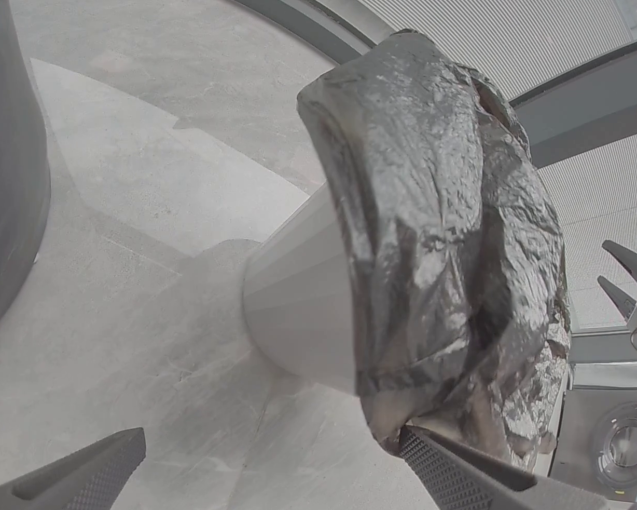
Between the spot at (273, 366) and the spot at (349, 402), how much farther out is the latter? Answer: About 63 millimeters further away.
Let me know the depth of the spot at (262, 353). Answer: About 295 millimeters.
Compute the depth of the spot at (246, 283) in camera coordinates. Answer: Somewhere near 286 millimeters.
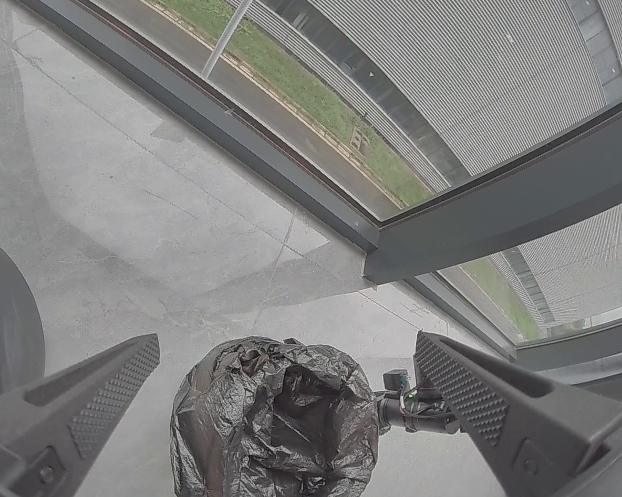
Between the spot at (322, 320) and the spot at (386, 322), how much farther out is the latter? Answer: About 146 millimeters further away.
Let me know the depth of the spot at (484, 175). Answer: About 551 millimeters.
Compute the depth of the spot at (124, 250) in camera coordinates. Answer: Somewhere near 378 millimeters.
